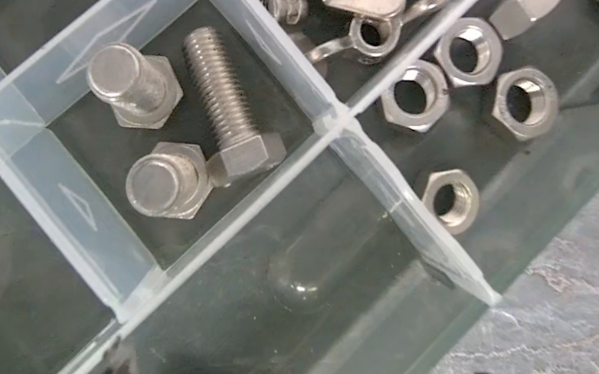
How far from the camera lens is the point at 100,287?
0.130 meters

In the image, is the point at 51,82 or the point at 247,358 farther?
the point at 247,358

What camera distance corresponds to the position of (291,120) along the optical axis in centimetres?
18.7

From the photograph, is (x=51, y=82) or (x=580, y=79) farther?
(x=580, y=79)

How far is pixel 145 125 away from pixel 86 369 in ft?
0.244

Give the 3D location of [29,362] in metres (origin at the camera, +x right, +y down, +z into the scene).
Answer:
(-0.091, 0.054, 0.184)

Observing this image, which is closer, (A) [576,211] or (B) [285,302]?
(A) [576,211]

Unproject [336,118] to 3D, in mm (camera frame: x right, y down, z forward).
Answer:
(10, -18, 136)

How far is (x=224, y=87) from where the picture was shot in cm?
17.0

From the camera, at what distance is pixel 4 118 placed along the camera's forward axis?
0.453 ft

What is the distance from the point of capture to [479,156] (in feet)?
0.642

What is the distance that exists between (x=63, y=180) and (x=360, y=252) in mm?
104

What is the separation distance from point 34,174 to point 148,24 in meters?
0.057

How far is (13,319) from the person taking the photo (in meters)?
0.182

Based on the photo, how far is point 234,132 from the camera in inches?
6.67

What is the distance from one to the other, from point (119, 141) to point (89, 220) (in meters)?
0.038

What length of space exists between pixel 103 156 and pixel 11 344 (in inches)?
2.58

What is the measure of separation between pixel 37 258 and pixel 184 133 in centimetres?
6.4

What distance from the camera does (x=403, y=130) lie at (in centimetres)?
18.4

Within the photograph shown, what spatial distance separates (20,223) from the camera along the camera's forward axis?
18.1 cm

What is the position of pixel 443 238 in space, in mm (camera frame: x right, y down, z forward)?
(38, 12, 140)
